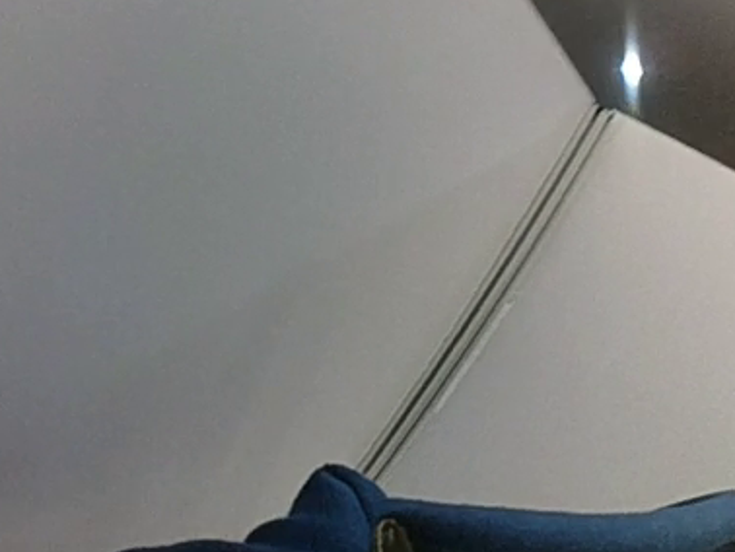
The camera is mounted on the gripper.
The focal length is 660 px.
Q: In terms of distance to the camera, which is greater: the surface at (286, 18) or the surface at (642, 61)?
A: the surface at (642, 61)
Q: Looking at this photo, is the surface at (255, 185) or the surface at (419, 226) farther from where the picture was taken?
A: the surface at (419, 226)
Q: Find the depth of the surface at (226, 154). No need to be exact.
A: 52 cm
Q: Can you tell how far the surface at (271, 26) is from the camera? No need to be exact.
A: 48 cm
